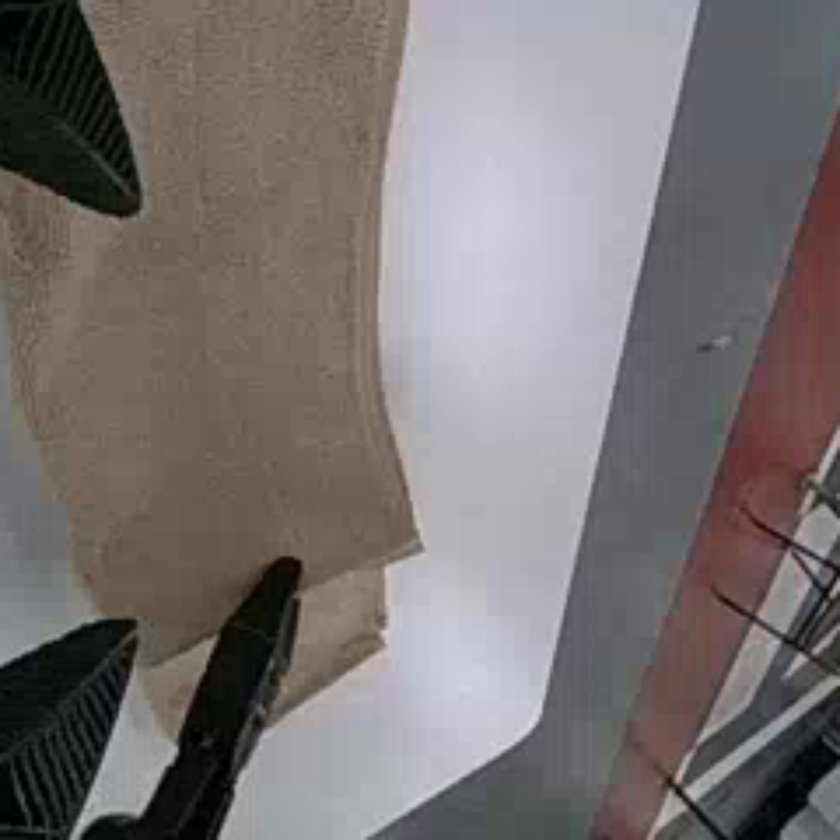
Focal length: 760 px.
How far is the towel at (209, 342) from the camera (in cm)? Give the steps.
Physical size ≈ 16.0 cm
Edges: (16, 348), (376, 338)
Apparent size = √((376 − 16)² + (348 − 338)²) = 360 px
Distance = focal length × physical size ÷ apparent size = 760 × 16.0 ÷ 360 = 33.8 cm
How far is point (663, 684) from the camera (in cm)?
390.0
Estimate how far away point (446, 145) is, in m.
0.377
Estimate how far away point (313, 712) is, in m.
0.588
